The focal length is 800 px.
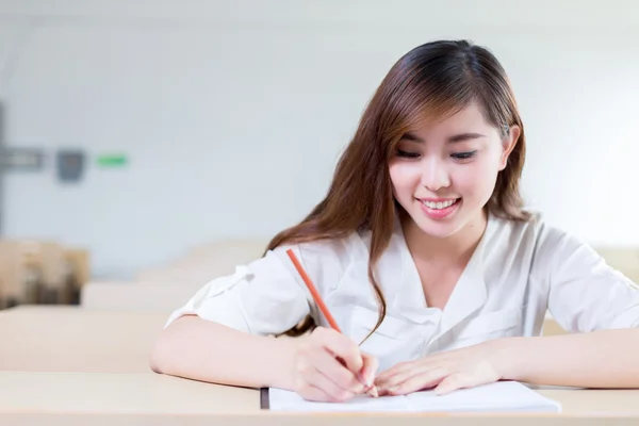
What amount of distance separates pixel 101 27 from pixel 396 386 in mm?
3831

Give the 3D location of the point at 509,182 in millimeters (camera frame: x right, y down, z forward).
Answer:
(348, -56, 1462)

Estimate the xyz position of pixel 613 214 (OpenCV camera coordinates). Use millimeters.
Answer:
(1625, 9, 4406)

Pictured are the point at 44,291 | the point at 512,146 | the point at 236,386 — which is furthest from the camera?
the point at 44,291

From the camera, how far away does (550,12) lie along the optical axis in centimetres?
436

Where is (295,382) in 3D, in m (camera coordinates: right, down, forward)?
(-0.03, 0.20, 0.95)

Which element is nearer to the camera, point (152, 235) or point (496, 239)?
point (496, 239)

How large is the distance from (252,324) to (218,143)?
10.5 ft

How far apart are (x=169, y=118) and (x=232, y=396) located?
3635 mm

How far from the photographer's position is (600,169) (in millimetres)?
4383

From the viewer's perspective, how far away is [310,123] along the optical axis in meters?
4.40

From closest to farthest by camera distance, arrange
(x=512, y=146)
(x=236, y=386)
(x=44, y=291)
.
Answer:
(x=236, y=386) < (x=512, y=146) < (x=44, y=291)

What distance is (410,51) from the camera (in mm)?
1300

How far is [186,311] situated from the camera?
4.03 ft

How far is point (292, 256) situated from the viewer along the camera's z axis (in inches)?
45.5

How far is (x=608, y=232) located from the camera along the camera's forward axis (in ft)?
14.5

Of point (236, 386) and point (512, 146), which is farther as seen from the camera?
point (512, 146)

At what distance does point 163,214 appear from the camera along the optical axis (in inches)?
174

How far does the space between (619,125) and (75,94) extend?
9.83 feet

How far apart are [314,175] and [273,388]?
136 inches

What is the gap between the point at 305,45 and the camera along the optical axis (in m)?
4.38

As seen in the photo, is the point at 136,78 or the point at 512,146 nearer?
the point at 512,146

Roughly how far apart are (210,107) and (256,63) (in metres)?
0.35
